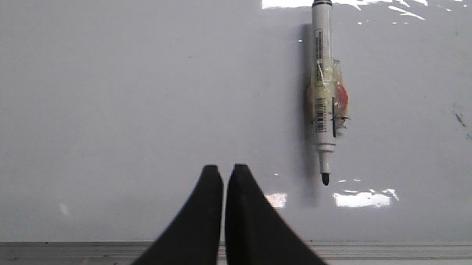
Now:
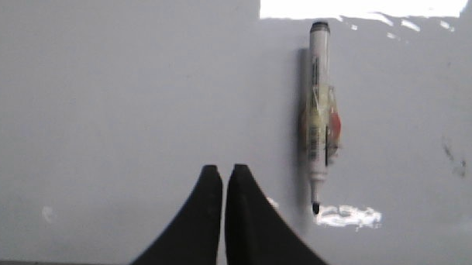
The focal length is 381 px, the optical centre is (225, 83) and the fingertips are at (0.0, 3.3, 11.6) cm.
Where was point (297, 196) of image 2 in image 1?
[305, 168]
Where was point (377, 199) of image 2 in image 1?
[388, 166]
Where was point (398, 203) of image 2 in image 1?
[411, 169]
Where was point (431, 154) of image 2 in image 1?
[442, 122]
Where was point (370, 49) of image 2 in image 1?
[375, 24]
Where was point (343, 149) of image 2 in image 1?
[351, 120]
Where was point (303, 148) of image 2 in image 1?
[310, 121]
